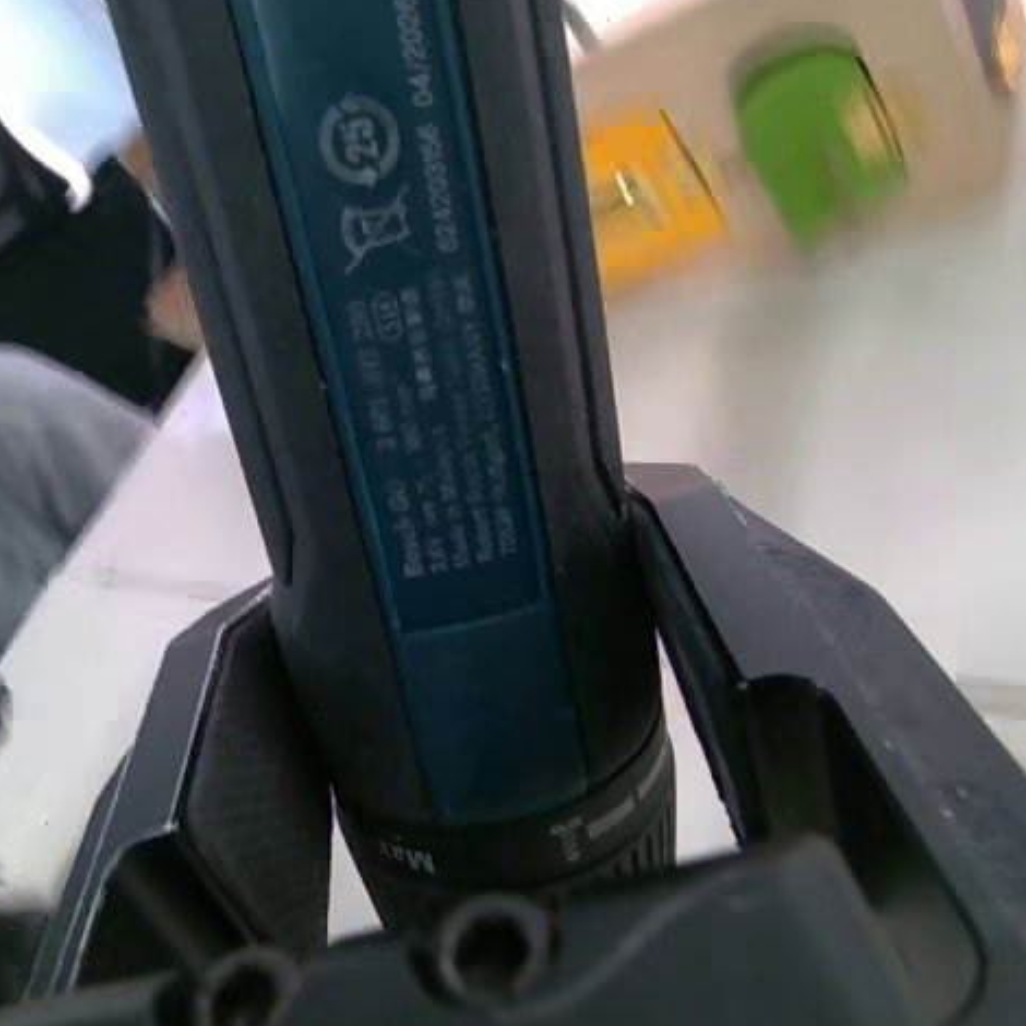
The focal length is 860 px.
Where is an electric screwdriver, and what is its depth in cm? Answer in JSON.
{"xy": [370, 162], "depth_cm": 5.9}
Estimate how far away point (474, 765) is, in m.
0.074
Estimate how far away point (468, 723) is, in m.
0.073
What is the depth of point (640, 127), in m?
0.331
